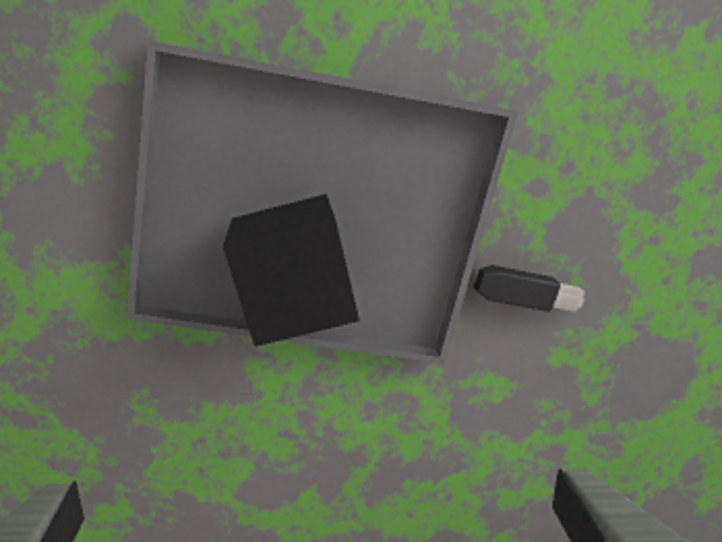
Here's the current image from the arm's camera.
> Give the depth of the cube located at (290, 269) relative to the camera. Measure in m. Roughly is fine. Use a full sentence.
The cube located at (290, 269) has a depth from the camera of 0.24 m.
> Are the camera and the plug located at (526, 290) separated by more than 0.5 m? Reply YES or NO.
NO
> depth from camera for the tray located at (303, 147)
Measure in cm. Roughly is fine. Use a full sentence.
Measured from the camera, the tray located at (303, 147) is 27 cm away.
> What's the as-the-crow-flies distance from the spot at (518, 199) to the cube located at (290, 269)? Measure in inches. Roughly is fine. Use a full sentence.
The segment joining the spot at (518, 199) and the cube located at (290, 269) has a length of 5 in.
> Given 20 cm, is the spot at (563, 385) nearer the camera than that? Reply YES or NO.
NO
